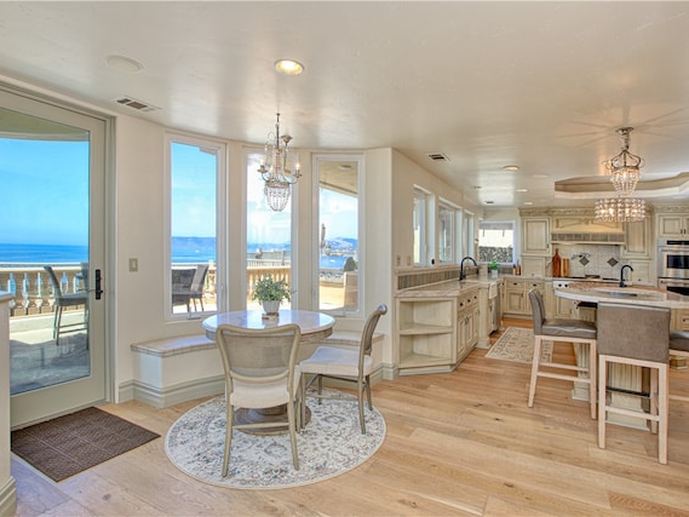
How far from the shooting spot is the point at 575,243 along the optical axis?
7477 millimetres

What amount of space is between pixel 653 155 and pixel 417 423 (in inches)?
147

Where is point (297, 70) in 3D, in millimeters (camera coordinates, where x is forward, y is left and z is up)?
(2267, 277, 1116)

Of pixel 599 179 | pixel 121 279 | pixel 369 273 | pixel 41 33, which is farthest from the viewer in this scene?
pixel 599 179

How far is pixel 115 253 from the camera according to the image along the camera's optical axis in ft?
10.6

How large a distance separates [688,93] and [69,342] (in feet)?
15.8

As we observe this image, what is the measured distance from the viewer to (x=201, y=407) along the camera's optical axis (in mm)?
3181

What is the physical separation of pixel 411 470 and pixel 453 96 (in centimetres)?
243

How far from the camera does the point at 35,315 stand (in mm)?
2920

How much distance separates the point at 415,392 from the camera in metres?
3.55

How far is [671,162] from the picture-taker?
414 cm

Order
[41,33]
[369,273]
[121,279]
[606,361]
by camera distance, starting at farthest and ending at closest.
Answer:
[369,273] → [121,279] → [606,361] → [41,33]

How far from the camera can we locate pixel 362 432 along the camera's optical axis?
271cm

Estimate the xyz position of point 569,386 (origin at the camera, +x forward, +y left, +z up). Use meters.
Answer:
(3.71, -2.27, -1.29)

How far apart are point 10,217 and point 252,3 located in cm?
239

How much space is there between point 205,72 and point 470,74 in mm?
1597

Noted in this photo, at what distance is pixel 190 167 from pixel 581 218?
23.3 feet

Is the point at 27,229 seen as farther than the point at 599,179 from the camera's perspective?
No

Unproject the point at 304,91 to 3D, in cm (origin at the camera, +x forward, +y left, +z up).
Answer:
(257, 27, 113)

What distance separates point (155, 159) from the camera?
11.4ft

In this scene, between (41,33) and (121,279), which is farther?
(121,279)

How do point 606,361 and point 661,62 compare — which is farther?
point 606,361

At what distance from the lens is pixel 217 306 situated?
3847mm
